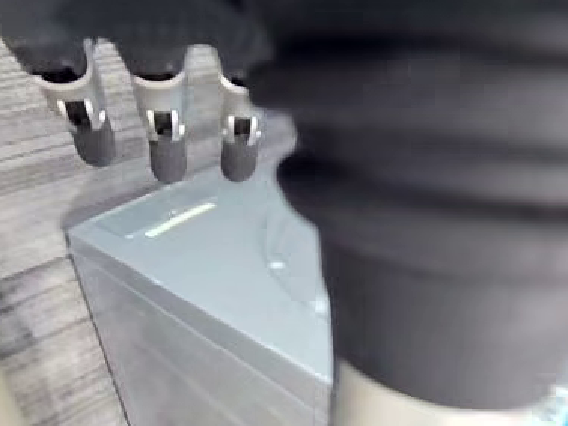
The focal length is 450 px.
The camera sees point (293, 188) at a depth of fifty-five millimetres.
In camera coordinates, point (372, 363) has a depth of forty-five millimetres.
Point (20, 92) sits five hundred eight millimetres from the camera.
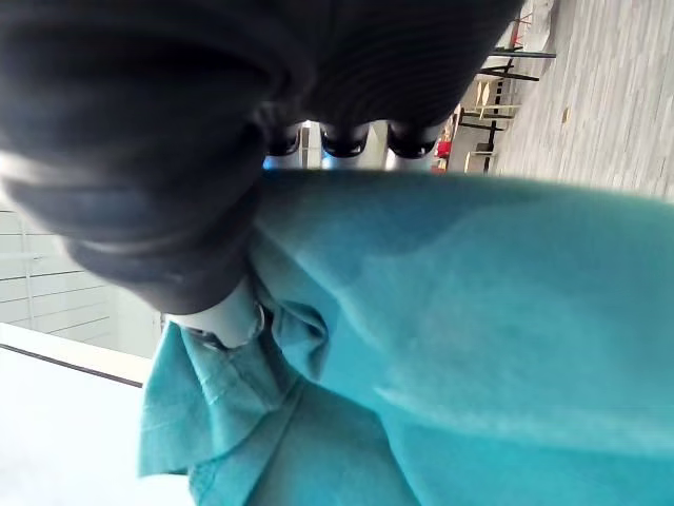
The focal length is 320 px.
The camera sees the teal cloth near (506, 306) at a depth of eighty-three millimetres.
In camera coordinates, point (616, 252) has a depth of seventy-seven millimetres.
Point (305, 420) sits one hundred millimetres from the camera.
